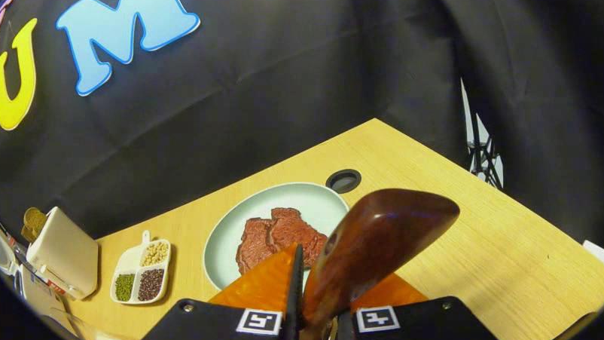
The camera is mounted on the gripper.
Query: 100 centimeters: is the surface at (x=294, y=144) farther than that from the camera? Answer yes or no.
Result: no
Query: From where the camera stands, is the surface at (x=425, y=105) or the surface at (x=492, y=245) closer? Answer in a sentence.
Result: The surface at (x=492, y=245) is closer to the camera.
Query: How far does the surface at (x=322, y=56) lie from the point of view of this shot, in cm? Tell me briefly.
Result: Around 49 centimeters.
Query: What's the z-distance of the surface at (x=318, y=216) from the camera, in cm? Answer in a sentence.
Result: It's about 31 centimeters away.
Query: Need depth of the surface at (x=201, y=209) from the camera. (Unit: cm) Tell me briefly.
Result: Around 44 centimeters.
Query: Estimate how far from the lens the surface at (x=146, y=285) is. (Unit: cm) Tell me briefly.
Result: 28 centimeters or so.
